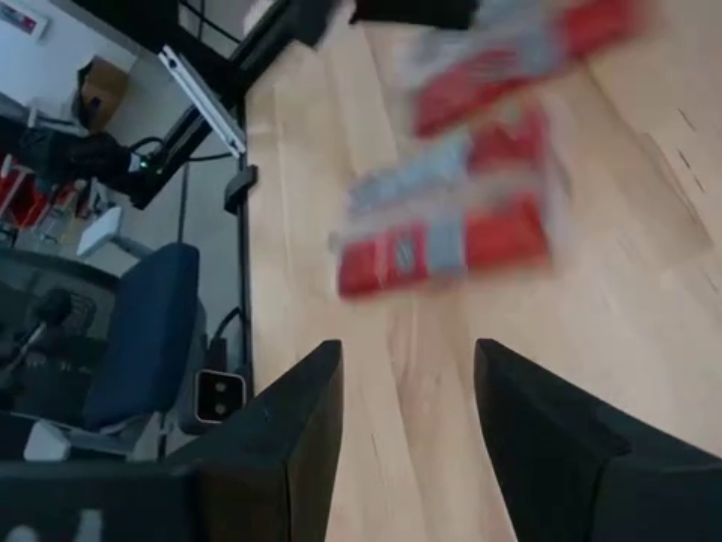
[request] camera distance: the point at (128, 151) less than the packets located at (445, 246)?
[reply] No
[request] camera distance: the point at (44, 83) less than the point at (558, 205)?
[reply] No
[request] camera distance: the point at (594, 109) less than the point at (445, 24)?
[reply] Yes
